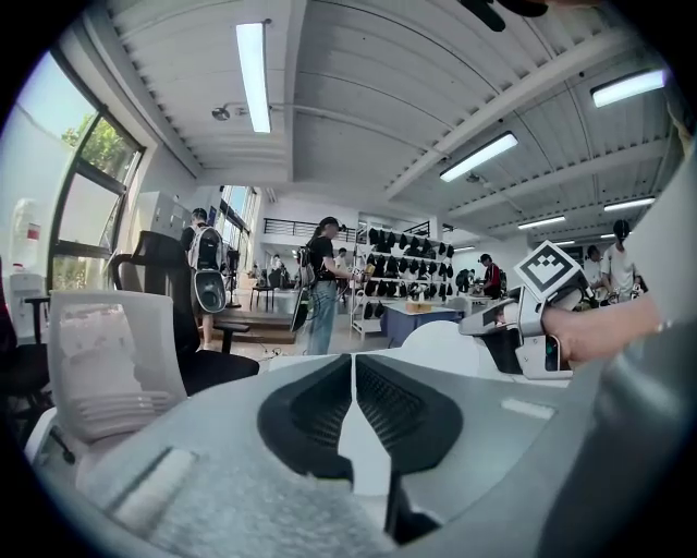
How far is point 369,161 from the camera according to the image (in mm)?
2408

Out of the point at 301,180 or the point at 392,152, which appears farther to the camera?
the point at 301,180

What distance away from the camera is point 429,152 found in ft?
6.365

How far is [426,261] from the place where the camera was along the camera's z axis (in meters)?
2.940

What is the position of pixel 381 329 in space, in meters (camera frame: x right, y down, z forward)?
(0.407, 0.716, 2.068)

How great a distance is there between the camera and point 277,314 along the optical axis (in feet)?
8.954

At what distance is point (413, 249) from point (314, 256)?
2.081 m

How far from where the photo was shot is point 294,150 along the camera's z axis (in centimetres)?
211.2

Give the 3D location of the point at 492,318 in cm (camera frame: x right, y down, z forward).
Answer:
(20.0, 6.2, 18.5)

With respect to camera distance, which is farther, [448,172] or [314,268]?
[448,172]

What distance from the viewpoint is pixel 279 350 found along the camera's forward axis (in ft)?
6.037

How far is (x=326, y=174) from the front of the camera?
110.06 inches

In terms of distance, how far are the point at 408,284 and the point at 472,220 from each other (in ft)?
10.381

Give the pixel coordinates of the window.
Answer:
[82, 184]

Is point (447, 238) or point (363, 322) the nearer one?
point (363, 322)

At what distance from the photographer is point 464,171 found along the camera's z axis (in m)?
1.796

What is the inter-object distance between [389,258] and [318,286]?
60.07 inches

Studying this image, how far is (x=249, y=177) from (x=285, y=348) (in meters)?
2.946
